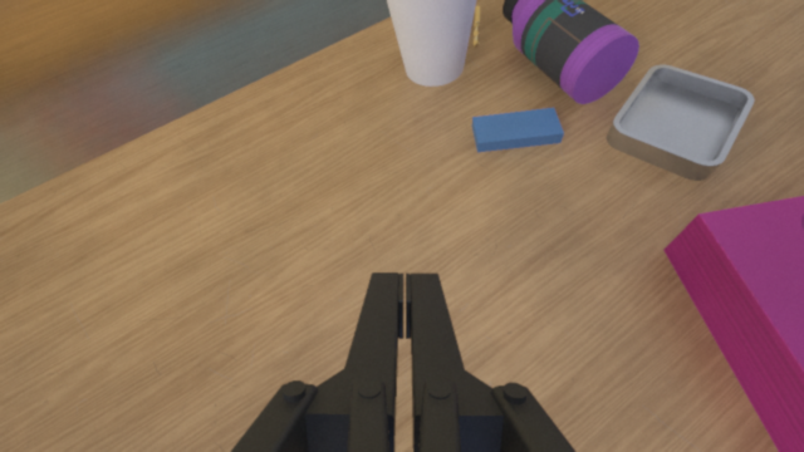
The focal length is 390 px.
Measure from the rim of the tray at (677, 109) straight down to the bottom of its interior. 0.4 inches
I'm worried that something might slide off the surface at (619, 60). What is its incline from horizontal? 90°
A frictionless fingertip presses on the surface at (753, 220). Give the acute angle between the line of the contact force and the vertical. 0°
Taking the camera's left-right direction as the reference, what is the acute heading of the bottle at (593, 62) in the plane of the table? 65°
